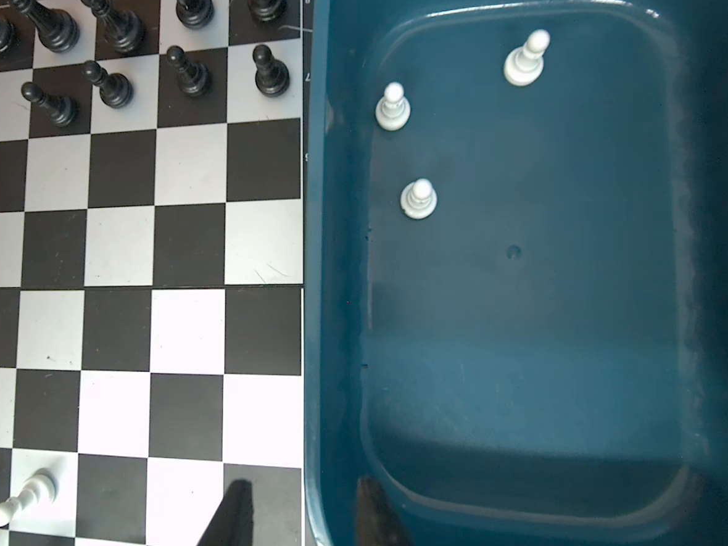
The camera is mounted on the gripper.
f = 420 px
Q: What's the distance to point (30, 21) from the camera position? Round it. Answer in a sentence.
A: The scene depth at point (30, 21) is 19 centimeters.
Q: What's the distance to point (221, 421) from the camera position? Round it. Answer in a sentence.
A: The scene depth at point (221, 421) is 18 centimeters.
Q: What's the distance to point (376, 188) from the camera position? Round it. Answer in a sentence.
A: The scene depth at point (376, 188) is 20 centimeters.
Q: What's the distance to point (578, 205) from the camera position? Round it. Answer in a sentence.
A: The scene depth at point (578, 205) is 20 centimeters.
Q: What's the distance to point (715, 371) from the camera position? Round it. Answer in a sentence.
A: The scene depth at point (715, 371) is 19 centimeters.
